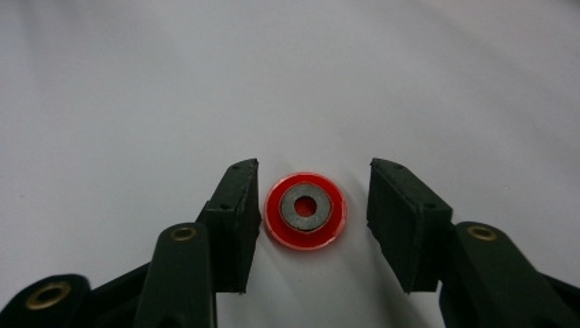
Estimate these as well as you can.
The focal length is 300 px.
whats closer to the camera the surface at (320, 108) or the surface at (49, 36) surface at (320, 108)
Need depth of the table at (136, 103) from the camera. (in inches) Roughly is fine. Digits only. 6
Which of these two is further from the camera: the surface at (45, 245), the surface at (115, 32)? surface at (115, 32)
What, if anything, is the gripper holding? The gripper isn't clearly holding anything; its fingers are open on either side of a small round object.
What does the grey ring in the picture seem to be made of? It seems to be made of metal.
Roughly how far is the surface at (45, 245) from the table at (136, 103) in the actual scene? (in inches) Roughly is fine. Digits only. 3
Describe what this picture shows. Two black gripper fingers are positioned on either side of a small round red object with a grey ring on it, on a plain whitish surface.
